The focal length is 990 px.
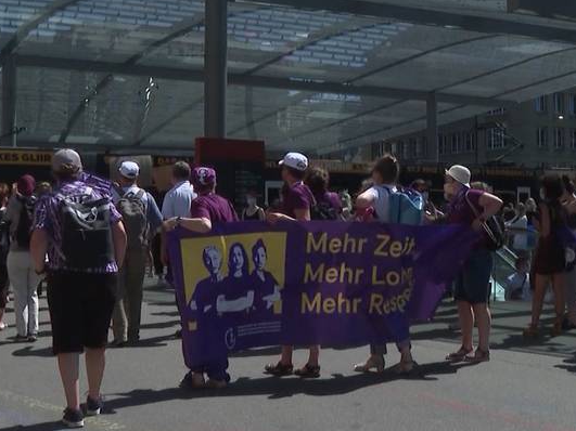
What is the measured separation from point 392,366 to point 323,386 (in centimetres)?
114

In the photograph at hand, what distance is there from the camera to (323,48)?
3369 cm

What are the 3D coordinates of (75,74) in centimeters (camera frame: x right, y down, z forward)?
(-837, -559, 3940)

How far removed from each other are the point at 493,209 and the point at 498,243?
371 mm

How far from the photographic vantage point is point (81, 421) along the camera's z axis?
642 centimetres

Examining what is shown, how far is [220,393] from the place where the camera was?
24.7 ft

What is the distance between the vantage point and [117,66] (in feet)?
120

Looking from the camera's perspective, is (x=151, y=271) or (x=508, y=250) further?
(x=151, y=271)

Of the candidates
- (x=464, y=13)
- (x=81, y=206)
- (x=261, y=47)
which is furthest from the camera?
(x=261, y=47)

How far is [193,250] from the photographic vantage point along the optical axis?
770 cm

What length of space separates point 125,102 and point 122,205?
1471 inches

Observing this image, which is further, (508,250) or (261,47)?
(261,47)

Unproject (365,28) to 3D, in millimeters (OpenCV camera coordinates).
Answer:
(2363, -5735, 30216)

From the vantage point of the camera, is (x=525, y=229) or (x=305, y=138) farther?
(x=305, y=138)

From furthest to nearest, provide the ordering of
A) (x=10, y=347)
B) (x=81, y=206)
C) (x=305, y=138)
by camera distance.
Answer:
(x=305, y=138) > (x=10, y=347) > (x=81, y=206)

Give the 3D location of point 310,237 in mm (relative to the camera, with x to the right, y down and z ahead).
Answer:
(188, 182, 8093)

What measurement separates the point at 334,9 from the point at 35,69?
1611cm

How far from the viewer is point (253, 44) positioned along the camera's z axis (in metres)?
32.9

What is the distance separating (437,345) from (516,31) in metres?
20.6

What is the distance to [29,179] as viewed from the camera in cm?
1026

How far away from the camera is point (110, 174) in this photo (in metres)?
24.1

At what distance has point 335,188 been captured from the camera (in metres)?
27.9

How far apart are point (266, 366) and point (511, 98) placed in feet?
120
